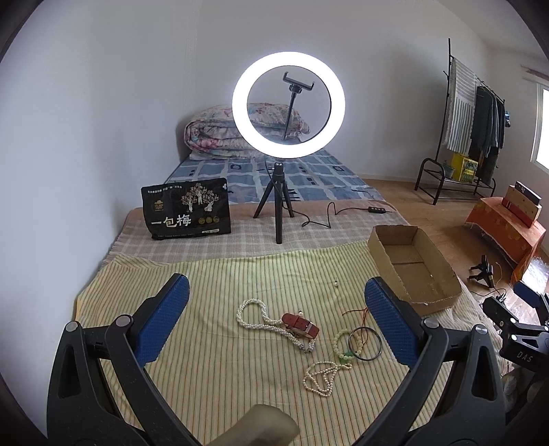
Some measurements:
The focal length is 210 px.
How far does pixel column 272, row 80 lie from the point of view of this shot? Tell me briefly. The camera is 1.41 m from pixel column 272, row 80.
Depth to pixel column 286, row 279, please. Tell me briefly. 0.43 m, roughly.
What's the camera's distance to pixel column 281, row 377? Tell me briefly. 0.25 m, roughly.
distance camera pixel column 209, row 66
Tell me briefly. Its depth is about 1.26 m.
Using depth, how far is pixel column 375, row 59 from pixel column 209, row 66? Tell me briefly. 1.40 m or so.
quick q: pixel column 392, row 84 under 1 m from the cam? No.
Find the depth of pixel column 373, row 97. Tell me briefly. That's 1.52 m.
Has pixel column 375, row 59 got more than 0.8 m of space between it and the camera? Yes.
